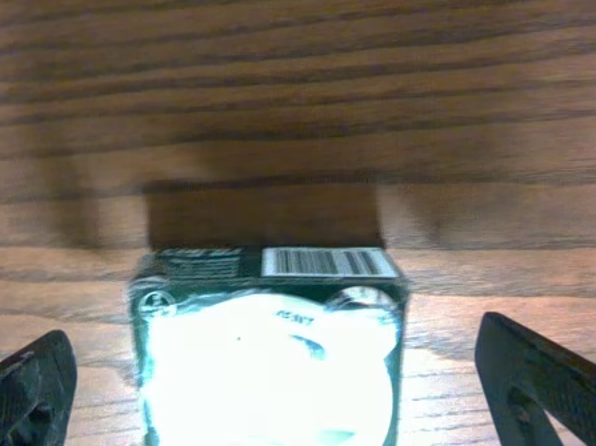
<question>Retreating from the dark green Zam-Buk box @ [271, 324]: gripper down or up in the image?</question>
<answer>Down.</answer>
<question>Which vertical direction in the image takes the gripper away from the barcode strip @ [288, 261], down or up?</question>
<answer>Down.</answer>
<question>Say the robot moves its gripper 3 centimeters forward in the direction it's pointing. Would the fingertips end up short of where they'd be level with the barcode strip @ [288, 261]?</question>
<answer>No.</answer>
